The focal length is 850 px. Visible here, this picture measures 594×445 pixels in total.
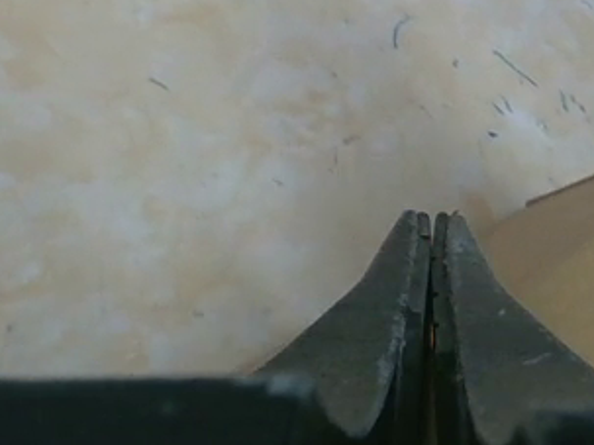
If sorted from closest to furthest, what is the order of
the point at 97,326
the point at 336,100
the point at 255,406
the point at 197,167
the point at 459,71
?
the point at 255,406
the point at 97,326
the point at 197,167
the point at 336,100
the point at 459,71

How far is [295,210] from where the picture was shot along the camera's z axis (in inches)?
11.91

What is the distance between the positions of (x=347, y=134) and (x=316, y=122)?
1.3cm

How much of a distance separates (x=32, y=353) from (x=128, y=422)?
0.784ft

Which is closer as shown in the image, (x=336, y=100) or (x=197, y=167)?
(x=197, y=167)

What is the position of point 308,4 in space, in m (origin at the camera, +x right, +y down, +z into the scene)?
(0.005, -0.089, 0.342)

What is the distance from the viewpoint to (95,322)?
0.270 meters

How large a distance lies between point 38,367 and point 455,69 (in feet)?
0.639

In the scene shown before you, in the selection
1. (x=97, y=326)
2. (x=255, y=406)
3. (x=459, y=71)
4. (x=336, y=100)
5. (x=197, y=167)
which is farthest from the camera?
(x=459, y=71)

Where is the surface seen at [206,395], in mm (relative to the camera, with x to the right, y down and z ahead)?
(-3, 7, 35)

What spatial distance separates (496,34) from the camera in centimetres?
36.3

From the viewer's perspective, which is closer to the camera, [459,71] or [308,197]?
[308,197]

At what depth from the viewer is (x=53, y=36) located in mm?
306

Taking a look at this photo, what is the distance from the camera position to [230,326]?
0.919 feet

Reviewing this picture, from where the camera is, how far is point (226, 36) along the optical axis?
325 mm

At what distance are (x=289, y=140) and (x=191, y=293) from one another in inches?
2.69

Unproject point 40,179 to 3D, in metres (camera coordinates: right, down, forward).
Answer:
(-0.080, -0.015, 0.284)

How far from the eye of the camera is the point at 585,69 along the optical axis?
1.211 feet

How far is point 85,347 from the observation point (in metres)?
0.266

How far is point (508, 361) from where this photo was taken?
0.273 ft

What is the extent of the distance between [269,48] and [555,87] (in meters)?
0.129

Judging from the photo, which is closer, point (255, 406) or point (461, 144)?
point (255, 406)

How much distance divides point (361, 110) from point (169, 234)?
0.294 ft
